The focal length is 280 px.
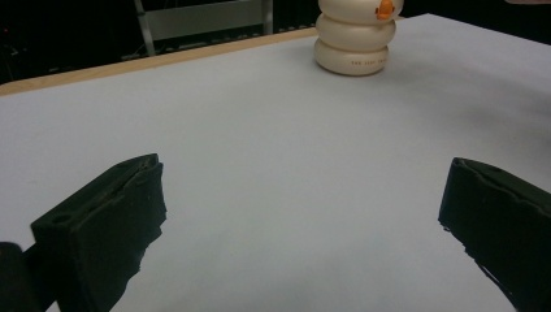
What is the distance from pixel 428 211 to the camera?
0.676 ft

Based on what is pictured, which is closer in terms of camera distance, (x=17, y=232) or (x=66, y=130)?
(x=17, y=232)

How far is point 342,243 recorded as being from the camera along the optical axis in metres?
0.184

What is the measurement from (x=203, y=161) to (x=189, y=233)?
0.236 feet

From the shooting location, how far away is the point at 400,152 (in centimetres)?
25.6

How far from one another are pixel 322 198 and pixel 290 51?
11.86 inches

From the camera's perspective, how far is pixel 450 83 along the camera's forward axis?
1.192 feet

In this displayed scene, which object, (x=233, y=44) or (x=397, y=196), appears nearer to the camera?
(x=397, y=196)

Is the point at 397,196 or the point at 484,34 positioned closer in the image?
the point at 397,196

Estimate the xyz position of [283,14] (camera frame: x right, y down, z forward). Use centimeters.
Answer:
(6.7, -115.4, 229.6)

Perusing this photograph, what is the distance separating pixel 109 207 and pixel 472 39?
24.32 inches

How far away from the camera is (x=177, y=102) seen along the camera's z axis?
0.318 meters

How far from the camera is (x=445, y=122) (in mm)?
294

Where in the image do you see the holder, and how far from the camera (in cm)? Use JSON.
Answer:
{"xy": [354, 39], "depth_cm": 34.1}

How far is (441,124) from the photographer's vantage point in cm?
29.2

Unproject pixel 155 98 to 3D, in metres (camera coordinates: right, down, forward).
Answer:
(-0.139, -0.067, 0.324)

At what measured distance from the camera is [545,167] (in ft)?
0.800

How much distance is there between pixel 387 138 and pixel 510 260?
21.4cm
